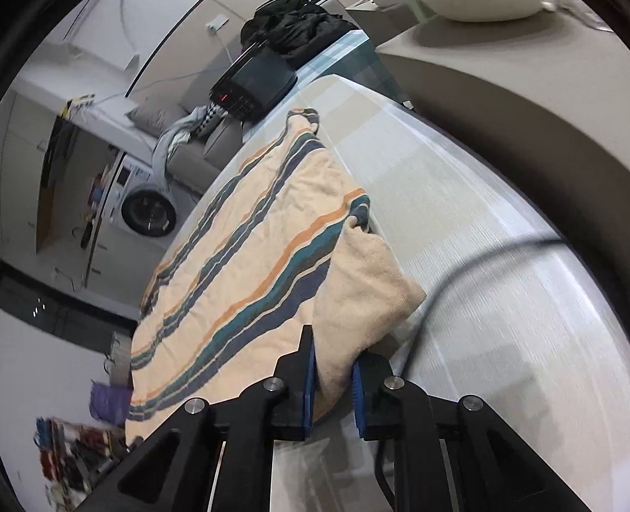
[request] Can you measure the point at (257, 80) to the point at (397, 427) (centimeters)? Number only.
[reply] 96.3
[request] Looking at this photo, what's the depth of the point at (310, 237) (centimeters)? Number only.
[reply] 19.3
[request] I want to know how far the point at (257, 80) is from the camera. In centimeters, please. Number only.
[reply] 72.4
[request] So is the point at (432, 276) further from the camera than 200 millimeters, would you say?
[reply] No
